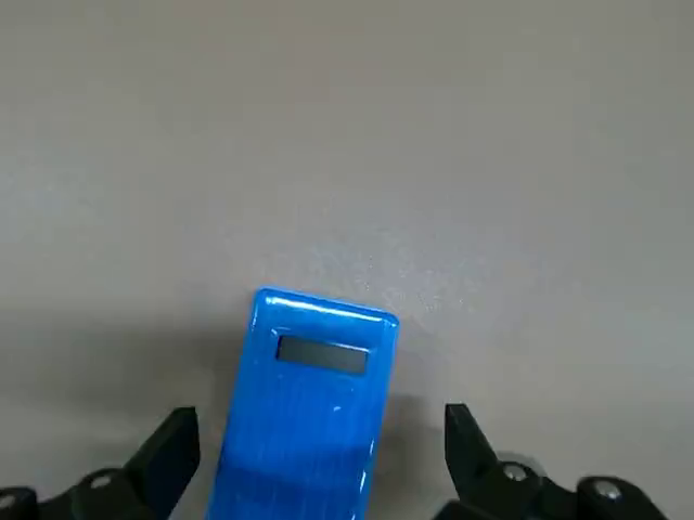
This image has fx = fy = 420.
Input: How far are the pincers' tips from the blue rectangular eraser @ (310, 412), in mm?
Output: Estimated at 16 mm.
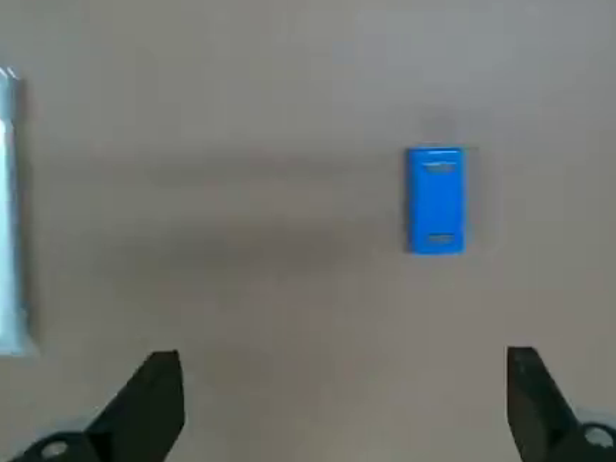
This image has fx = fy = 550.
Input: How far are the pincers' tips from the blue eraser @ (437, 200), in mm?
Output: Estimated at 408 mm.
